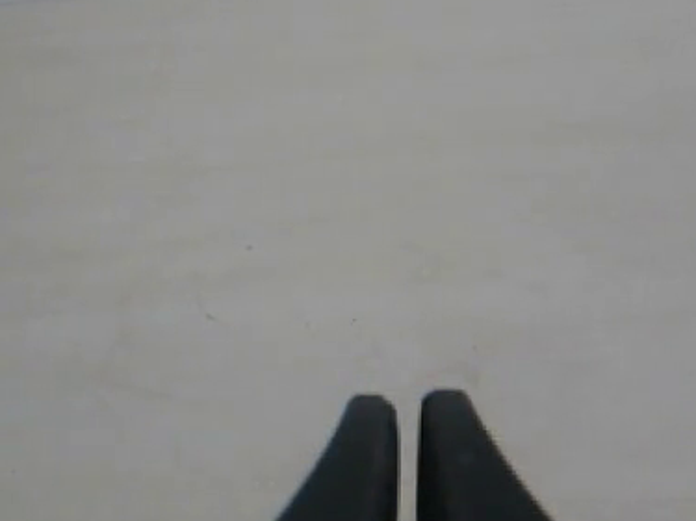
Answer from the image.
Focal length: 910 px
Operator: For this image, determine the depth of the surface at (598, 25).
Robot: About 52.5 centimeters from the camera.
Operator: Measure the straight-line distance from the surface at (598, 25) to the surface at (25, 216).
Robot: Close to 33.3 centimeters.
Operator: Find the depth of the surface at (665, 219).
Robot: The camera is 38.8 centimeters from the surface at (665, 219).
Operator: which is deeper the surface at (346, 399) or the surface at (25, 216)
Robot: The surface at (25, 216), I'd say.
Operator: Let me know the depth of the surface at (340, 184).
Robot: Somewhere near 44.6 centimeters.
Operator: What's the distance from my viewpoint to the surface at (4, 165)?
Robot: Its depth is about 50.9 centimeters.
